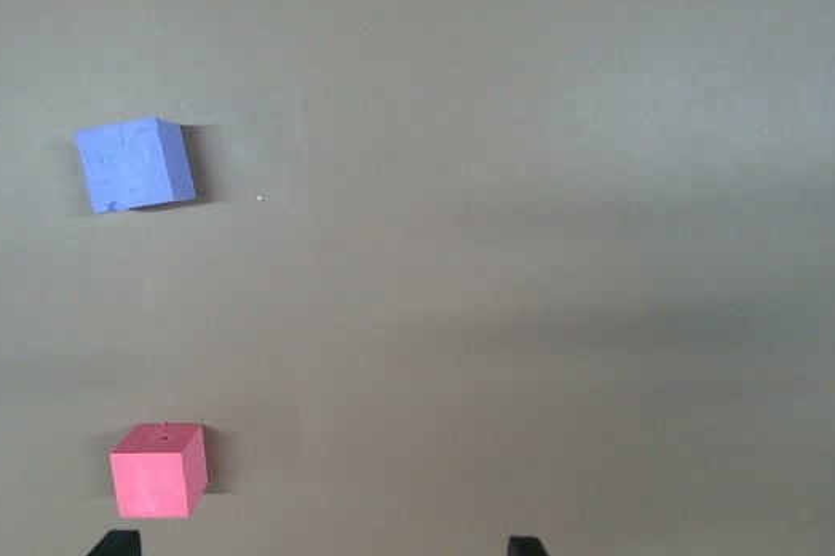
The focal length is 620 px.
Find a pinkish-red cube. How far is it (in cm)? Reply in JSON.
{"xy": [160, 473], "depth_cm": 50.8}
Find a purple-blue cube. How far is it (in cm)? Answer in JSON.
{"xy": [133, 165], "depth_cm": 44.6}
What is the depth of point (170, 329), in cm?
53.7
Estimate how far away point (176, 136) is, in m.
0.479
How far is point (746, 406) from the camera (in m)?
0.539
